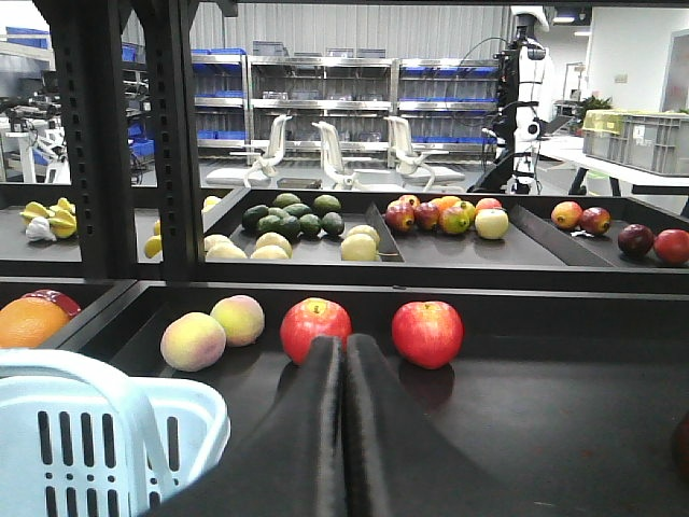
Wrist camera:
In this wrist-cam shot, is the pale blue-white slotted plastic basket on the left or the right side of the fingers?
Left.
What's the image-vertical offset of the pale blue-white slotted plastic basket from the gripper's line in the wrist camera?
Down 20.2 centimetres.
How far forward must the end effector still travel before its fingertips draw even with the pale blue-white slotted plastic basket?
About 22.7 centimetres.
